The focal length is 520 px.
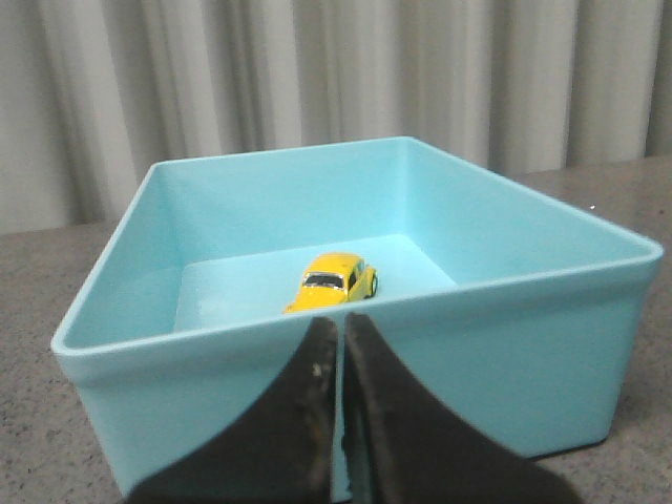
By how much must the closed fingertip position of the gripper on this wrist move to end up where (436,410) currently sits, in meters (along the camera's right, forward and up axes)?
(0.015, -0.043, 0.008)

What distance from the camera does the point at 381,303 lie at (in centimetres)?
19.1

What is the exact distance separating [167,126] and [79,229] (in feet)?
0.541

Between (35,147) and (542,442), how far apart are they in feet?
1.948

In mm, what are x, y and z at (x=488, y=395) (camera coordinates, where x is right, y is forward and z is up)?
(64, 219, -69)

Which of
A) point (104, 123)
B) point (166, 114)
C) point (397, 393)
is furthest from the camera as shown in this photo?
point (166, 114)

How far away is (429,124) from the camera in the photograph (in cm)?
73.0

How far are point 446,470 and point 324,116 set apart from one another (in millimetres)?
651

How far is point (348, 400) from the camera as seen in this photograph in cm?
9.5

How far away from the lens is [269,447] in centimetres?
6.2

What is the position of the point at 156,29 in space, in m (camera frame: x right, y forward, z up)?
(-0.214, 0.623, 0.240)

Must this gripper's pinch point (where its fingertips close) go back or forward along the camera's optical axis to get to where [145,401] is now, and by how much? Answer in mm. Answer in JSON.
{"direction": "forward", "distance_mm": 68}

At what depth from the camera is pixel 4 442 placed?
28.0 centimetres

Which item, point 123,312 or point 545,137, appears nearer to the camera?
point 123,312

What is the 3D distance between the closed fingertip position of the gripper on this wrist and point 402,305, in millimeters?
80

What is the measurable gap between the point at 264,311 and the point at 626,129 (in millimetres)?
639

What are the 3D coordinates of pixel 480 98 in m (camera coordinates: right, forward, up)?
(0.191, 0.691, 0.176)

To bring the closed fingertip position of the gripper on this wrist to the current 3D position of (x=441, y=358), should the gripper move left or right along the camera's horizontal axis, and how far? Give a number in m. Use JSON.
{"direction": "right", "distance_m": 0.042}

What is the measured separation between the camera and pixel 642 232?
498 mm

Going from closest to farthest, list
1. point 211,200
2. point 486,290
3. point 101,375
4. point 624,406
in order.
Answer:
point 101,375 → point 486,290 → point 624,406 → point 211,200

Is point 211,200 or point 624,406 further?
point 211,200

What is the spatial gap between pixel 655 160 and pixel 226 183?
62.4 cm

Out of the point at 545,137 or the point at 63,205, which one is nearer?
the point at 63,205

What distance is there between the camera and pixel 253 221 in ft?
1.571

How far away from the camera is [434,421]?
2.75 inches

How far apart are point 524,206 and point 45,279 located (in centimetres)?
41.9

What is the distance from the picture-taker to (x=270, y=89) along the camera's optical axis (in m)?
0.649
